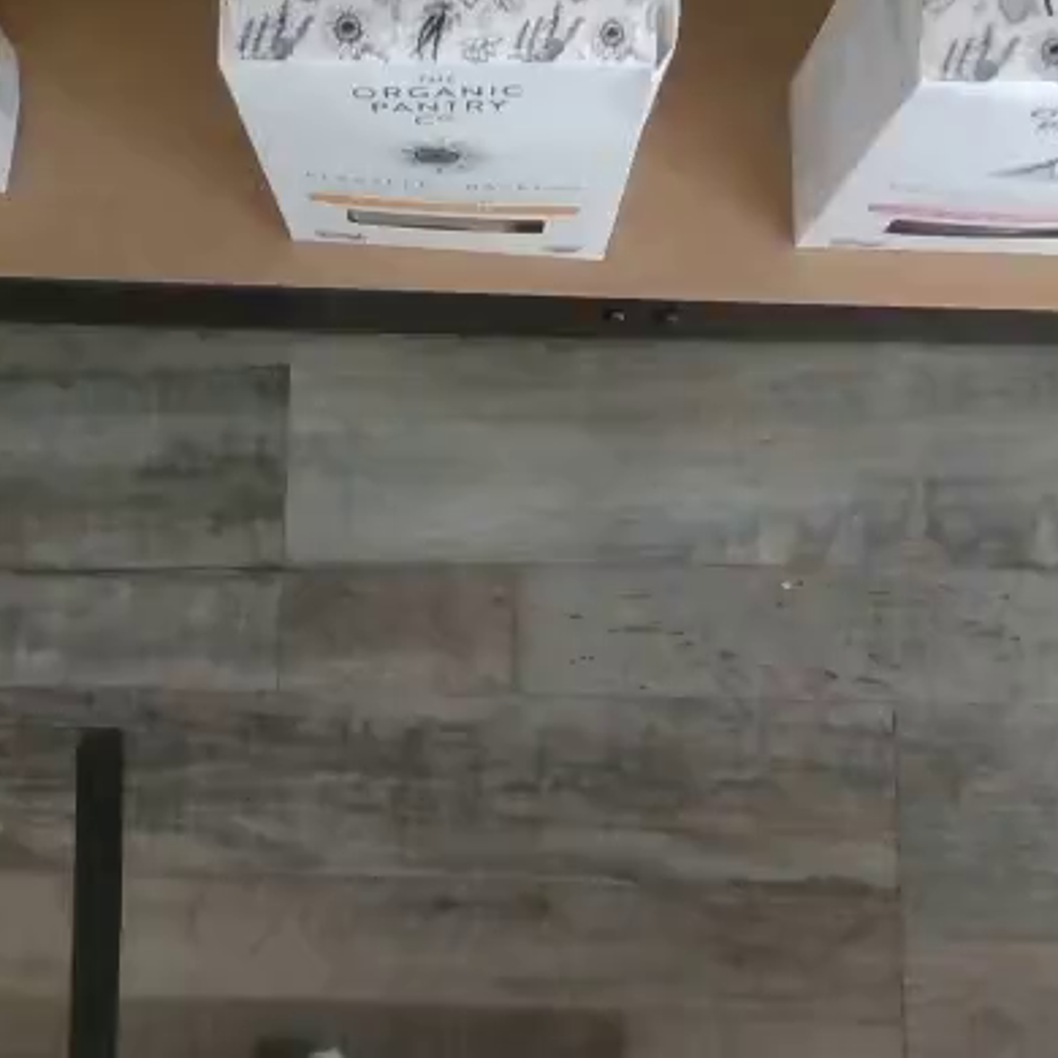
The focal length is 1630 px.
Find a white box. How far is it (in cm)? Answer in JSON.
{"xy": [451, 28], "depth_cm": 43.9}
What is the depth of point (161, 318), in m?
0.68
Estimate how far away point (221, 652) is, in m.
0.67
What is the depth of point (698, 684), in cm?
66.0
